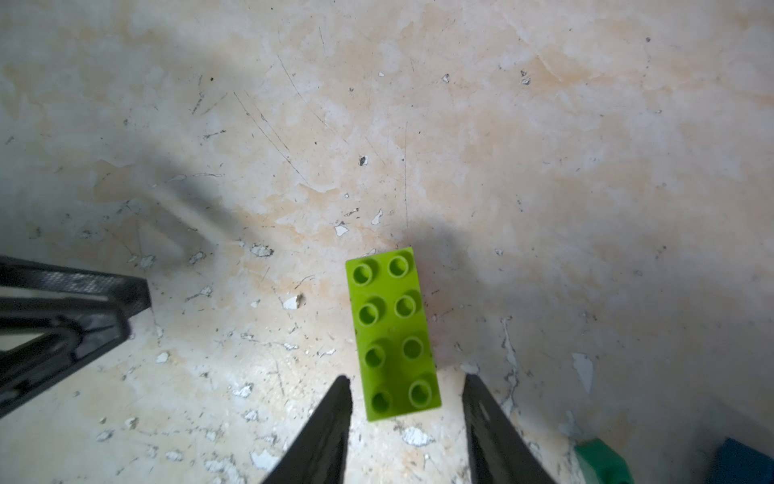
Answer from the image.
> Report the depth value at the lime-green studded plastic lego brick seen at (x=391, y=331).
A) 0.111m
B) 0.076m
A
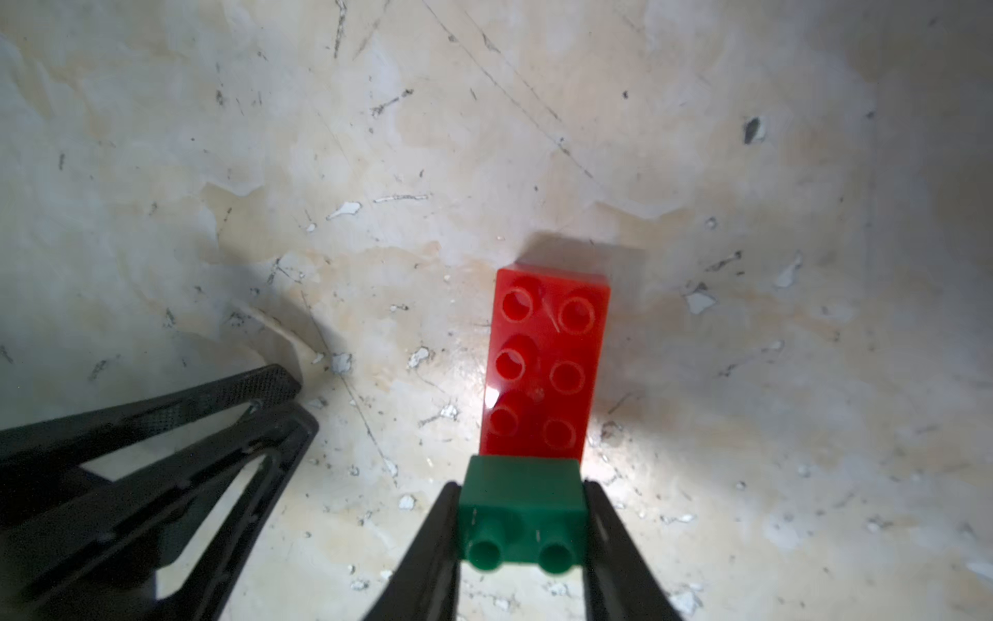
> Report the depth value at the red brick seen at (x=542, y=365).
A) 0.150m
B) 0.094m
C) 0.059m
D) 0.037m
B
